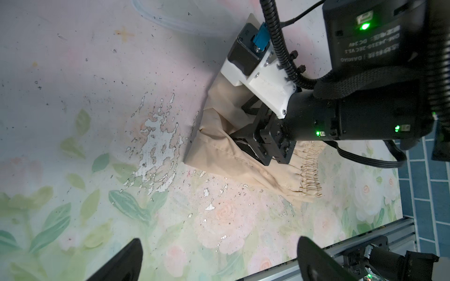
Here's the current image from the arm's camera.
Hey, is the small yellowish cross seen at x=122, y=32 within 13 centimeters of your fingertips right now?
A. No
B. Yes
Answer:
A
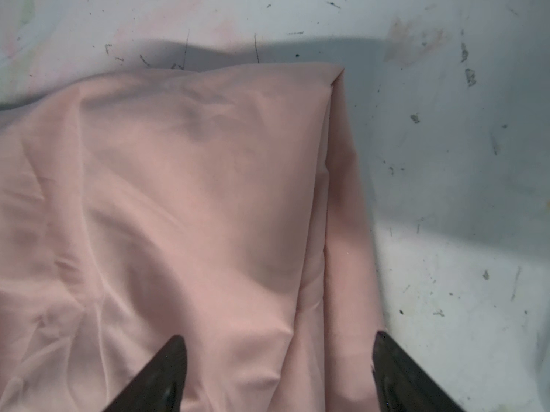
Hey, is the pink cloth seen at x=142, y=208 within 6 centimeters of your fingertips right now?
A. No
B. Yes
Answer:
A
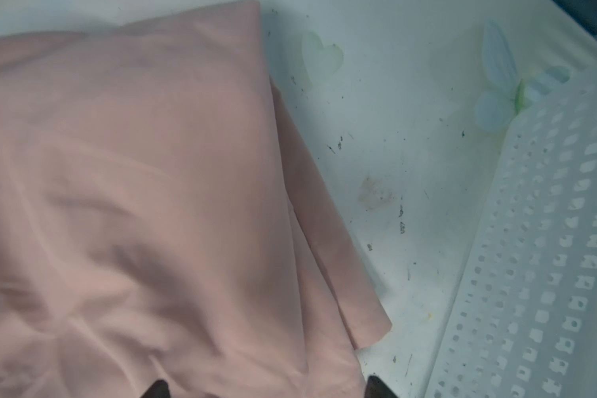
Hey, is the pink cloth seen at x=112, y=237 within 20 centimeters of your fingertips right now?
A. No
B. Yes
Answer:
B
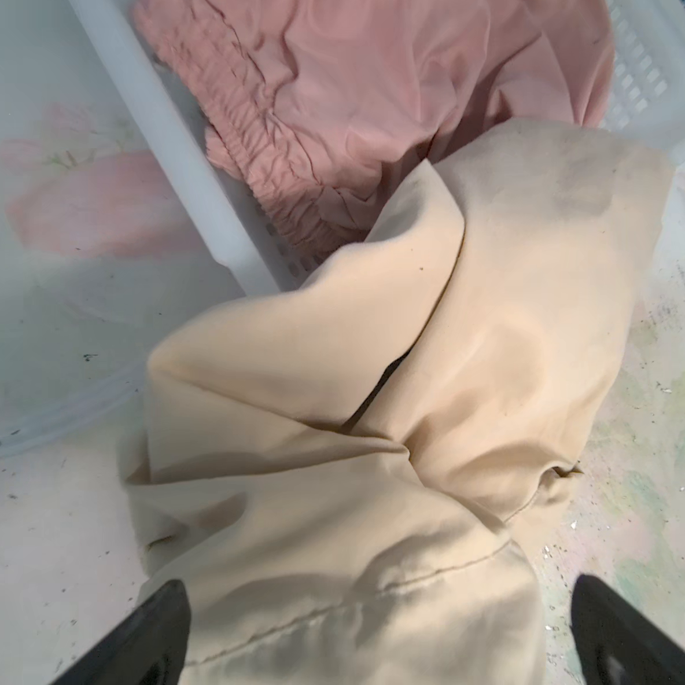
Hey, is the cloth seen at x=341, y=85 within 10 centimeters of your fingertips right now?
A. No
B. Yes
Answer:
A
